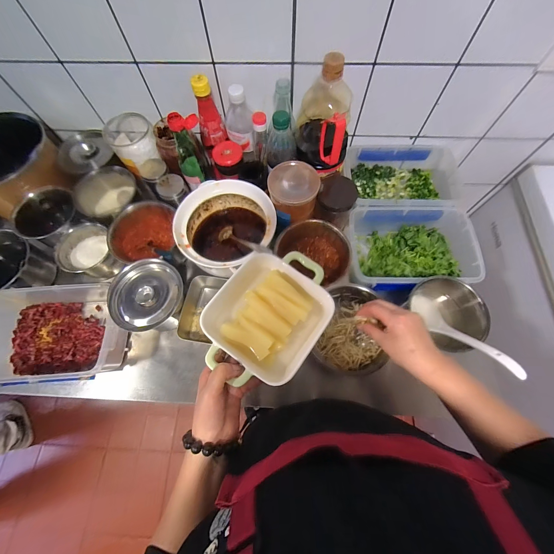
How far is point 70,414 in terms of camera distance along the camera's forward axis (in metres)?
1.102

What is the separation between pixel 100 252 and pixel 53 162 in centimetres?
22.3

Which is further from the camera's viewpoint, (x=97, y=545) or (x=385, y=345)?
(x=97, y=545)

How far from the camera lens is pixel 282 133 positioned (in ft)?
1.525

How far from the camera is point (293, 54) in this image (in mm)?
440

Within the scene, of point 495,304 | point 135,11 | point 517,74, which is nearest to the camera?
point 135,11

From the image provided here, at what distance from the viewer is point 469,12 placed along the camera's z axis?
15.14 inches

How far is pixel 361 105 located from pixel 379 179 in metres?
0.180

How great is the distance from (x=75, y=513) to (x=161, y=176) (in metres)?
1.283

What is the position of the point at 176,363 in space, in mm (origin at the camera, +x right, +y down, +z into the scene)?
(-207, 178, 520)

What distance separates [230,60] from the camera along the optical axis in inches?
17.92

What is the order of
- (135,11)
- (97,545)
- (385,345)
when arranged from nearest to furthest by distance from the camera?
(385,345)
(135,11)
(97,545)

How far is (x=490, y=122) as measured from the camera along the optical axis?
53.7 centimetres

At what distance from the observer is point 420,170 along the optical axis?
2.121ft

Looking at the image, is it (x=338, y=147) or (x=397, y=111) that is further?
(x=397, y=111)

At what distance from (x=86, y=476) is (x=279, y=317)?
4.088 ft

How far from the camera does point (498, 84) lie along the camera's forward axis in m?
0.494

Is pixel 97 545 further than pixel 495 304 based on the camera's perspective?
Yes

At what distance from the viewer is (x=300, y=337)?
1.204ft

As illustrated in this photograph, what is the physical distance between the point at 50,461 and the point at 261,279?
1.316 meters

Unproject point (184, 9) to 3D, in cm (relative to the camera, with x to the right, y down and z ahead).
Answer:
(-14.2, -41.0, 38.9)

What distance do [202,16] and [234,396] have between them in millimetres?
574

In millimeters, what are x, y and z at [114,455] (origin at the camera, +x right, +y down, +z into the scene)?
(-684, 748, 1064)
